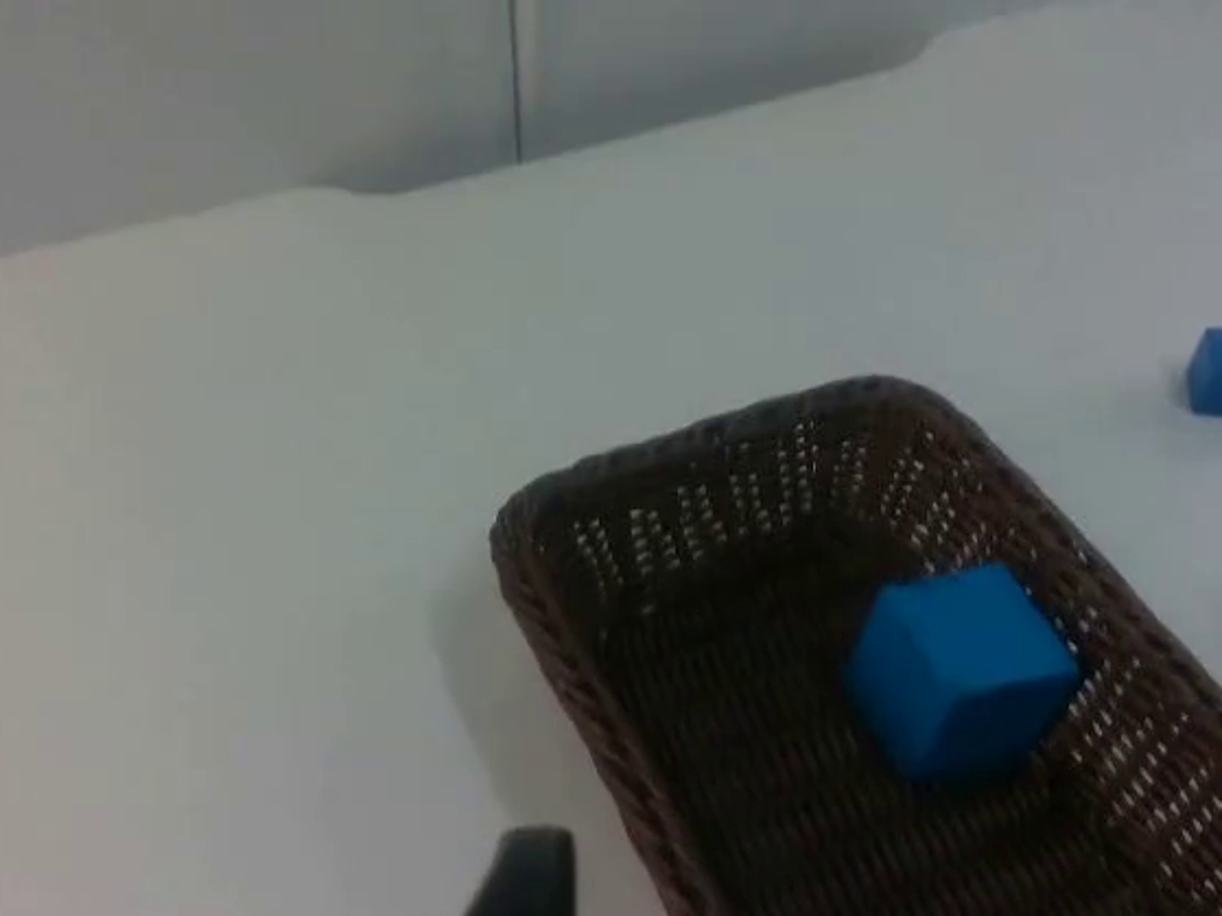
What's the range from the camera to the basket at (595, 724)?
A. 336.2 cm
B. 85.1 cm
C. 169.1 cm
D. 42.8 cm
D. 42.8 cm

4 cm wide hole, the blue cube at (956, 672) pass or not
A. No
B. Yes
A. No

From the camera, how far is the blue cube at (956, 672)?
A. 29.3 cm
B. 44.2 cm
B. 44.2 cm

